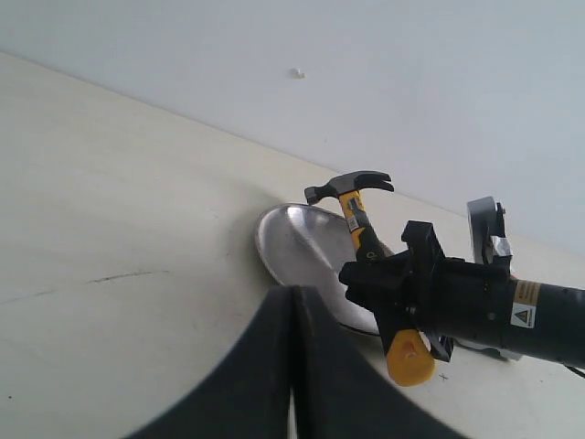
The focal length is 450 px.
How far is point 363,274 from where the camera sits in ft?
1.15

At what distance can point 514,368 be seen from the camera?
0.50m

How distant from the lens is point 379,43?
0.63 meters

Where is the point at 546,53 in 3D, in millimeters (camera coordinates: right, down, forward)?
(371, -212, 662)

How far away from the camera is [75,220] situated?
392 mm

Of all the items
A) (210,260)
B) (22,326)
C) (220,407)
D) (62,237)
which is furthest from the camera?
(210,260)

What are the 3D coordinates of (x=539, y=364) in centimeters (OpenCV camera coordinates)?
(28.7, 19.1, 52.5)

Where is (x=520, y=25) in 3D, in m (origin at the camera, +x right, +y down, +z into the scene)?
(0.320, -0.243, 0.634)

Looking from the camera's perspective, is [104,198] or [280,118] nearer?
[104,198]

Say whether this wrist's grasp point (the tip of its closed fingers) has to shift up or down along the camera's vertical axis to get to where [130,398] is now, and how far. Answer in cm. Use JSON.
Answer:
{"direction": "down", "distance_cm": 9.3}

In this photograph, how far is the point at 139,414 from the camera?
279 mm

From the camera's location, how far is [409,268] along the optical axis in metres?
0.32

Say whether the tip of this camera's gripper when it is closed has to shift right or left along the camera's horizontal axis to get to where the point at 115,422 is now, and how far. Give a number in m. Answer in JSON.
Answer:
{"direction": "left", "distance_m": 0.105}

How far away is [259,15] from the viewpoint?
23.31 inches

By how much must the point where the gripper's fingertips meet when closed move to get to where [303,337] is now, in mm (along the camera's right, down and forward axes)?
(1, -4, -30)

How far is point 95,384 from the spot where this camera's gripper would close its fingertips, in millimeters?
221

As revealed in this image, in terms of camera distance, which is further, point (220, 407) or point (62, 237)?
point (62, 237)

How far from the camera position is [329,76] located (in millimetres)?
649

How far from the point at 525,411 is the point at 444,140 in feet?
1.37

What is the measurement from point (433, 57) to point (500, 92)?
0.13m

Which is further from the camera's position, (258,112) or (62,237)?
(258,112)

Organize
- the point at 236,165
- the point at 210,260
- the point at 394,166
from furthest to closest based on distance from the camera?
the point at 394,166 → the point at 236,165 → the point at 210,260

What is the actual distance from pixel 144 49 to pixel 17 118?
193 mm

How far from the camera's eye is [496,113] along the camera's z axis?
71.1cm

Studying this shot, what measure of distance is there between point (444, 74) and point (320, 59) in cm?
18.7

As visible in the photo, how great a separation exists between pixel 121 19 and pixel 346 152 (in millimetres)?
373

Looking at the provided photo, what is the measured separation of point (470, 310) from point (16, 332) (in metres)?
0.29
